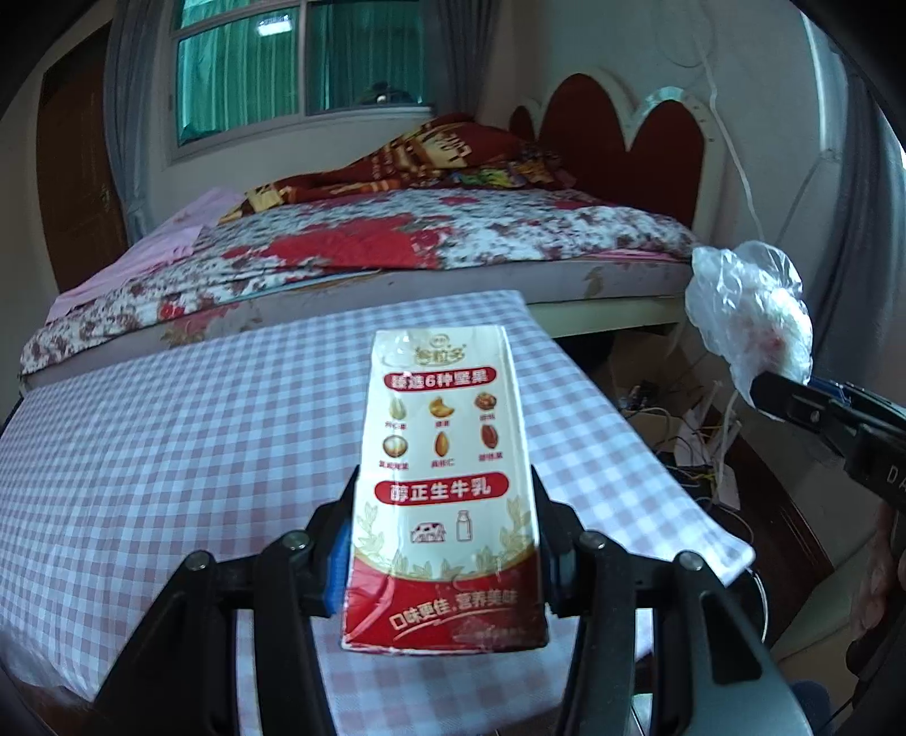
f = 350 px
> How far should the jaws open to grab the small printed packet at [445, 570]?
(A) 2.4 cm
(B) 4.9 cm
B
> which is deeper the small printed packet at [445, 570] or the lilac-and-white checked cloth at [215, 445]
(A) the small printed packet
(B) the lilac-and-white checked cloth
B
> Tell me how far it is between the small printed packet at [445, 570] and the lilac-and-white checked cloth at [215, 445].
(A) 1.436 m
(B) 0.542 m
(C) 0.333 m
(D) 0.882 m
C
